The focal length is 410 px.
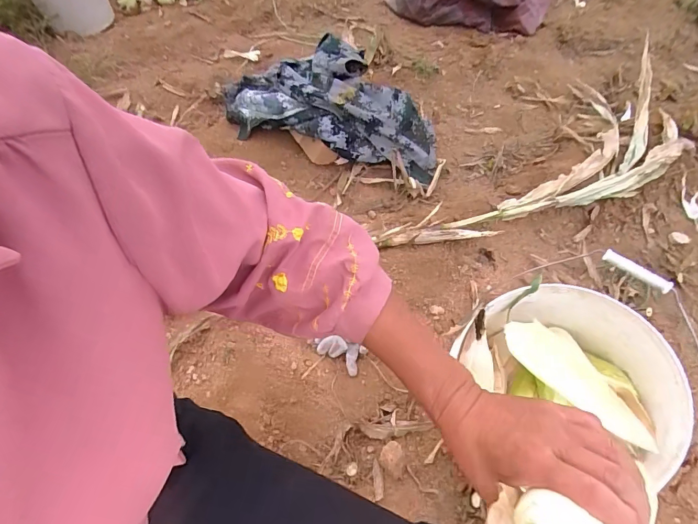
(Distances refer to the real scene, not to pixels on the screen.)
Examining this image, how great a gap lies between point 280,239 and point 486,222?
948 mm

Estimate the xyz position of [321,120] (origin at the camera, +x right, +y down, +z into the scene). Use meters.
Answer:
(-0.083, -0.433, 1.267)

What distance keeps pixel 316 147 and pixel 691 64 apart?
1883 mm

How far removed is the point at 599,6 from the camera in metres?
2.103

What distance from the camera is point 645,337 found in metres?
0.596

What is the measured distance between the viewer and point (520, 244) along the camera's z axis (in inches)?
46.65

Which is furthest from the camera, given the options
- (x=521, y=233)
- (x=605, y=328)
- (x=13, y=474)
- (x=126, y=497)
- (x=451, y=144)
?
(x=451, y=144)

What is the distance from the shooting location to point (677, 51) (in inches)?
75.49

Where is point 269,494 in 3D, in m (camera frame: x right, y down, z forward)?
(-0.076, 0.221, 0.395)

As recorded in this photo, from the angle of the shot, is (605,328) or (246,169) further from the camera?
(605,328)

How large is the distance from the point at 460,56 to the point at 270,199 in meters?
1.754

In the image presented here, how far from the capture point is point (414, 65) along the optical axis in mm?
1692

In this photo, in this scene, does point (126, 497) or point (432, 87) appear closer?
point (126, 497)

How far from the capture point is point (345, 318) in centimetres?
34.8

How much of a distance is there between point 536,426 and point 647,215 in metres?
1.275

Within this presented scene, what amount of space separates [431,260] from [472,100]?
2.584 feet

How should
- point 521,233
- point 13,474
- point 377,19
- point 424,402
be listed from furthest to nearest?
1. point 377,19
2. point 521,233
3. point 424,402
4. point 13,474

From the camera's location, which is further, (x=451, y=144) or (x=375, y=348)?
(x=451, y=144)

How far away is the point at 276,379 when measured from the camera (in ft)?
2.939

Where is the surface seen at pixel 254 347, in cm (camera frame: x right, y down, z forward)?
(-21.4, 19.3, 94.1)

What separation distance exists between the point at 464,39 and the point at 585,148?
80.1 cm

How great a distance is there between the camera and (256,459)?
0.415m

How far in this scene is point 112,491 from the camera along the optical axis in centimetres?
25.8
